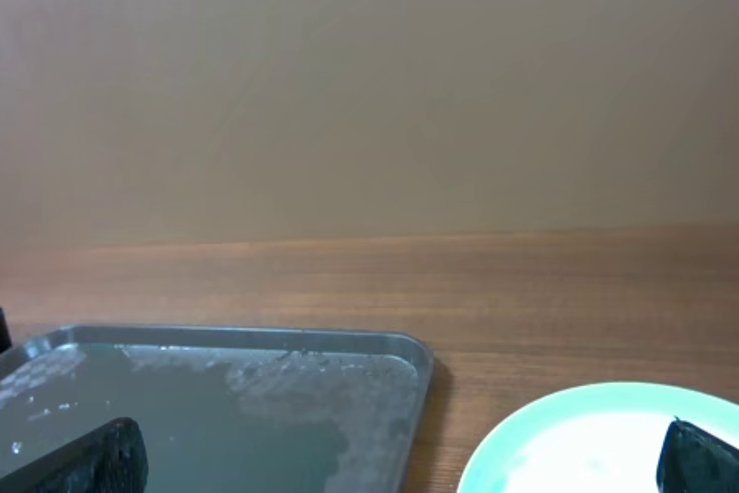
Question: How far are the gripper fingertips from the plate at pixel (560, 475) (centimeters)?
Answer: 24.1 cm.

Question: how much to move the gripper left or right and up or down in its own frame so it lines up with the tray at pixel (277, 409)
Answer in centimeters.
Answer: Left: 9.2 cm, down: 19.6 cm.

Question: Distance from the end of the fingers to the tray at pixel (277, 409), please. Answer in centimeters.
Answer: 31.7 cm.

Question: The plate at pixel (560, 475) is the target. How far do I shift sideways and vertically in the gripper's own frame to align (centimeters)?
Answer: Right: 8.7 cm, down: 16.9 cm.

